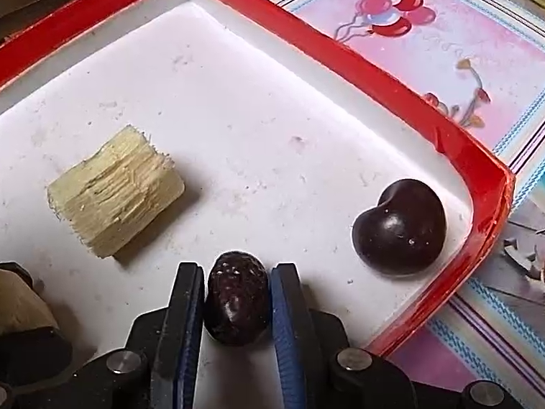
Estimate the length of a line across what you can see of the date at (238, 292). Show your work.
True size: about 2.6 cm
Edges: (235, 346), (241, 252)
Size in the image = sqrt((241 - 235)^2 + (346 - 252)^2) = 94 px
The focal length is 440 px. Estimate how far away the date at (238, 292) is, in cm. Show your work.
Depth = focal length * true size / size in the image = 440 * 2.6 / 94 = 12.2 cm
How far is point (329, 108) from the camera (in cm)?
17.3
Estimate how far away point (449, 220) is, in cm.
13.9
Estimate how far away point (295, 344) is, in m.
0.084
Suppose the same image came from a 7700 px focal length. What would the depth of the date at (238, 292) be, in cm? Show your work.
Depth = focal length * true size / size in the image = 7700 * 2.6 / 94 = 213.0 cm
